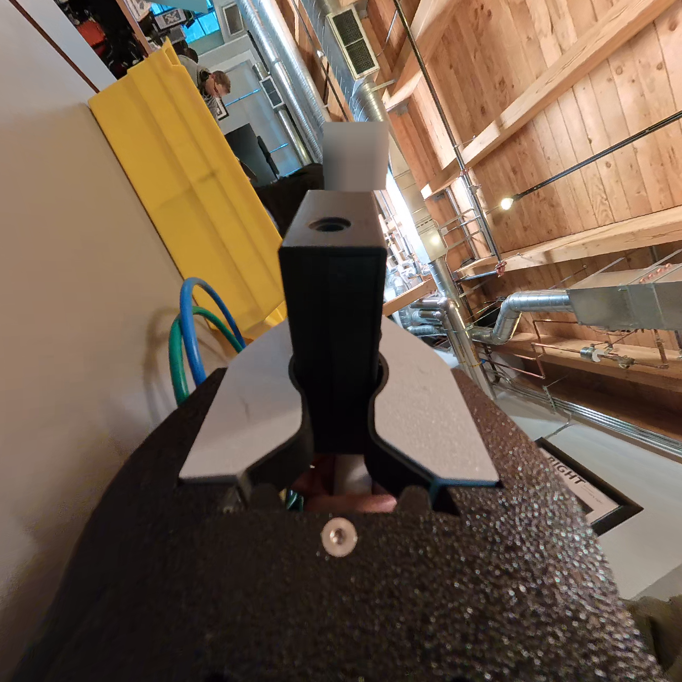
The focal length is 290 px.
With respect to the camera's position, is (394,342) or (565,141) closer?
(394,342)

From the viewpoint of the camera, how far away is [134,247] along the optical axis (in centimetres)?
21.7

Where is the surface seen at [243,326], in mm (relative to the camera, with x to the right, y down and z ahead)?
(-95, -14, 280)

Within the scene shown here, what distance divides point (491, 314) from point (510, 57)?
2581 mm

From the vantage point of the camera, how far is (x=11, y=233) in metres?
0.12

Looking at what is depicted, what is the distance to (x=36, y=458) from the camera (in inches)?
3.19

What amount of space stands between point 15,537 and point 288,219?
4.171 ft

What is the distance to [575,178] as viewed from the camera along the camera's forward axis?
2.50m

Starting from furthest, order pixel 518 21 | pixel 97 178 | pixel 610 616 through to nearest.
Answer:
pixel 518 21, pixel 97 178, pixel 610 616

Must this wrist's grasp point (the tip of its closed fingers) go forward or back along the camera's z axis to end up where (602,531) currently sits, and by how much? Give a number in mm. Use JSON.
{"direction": "forward", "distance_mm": 444}

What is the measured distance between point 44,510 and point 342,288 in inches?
3.89

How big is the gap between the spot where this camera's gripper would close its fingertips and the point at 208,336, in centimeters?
17.2

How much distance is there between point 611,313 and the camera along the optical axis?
194.6 cm

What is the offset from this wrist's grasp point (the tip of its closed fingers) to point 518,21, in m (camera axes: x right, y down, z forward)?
(1.425, -2.552, 2.150)

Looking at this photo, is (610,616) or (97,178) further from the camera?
(97,178)

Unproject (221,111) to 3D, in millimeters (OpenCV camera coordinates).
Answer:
(-1487, -2871, 3571)

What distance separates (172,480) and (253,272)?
0.24m

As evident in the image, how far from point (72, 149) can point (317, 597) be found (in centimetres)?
30.5

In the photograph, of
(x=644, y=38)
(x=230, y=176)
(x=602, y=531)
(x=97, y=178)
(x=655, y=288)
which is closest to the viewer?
(x=97, y=178)

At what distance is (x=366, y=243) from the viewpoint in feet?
0.21

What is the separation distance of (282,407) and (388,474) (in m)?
0.03

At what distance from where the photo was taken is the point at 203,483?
0.06m

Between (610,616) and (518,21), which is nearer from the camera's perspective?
(610,616)

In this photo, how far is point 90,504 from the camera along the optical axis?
0.09 metres

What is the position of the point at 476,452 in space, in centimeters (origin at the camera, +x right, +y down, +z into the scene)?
(3.2, 2.6, 6.7)

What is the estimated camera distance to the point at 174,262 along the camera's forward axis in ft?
0.93

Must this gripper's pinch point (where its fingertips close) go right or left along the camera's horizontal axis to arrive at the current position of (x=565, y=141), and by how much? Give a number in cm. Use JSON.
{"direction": "right", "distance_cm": 189.8}
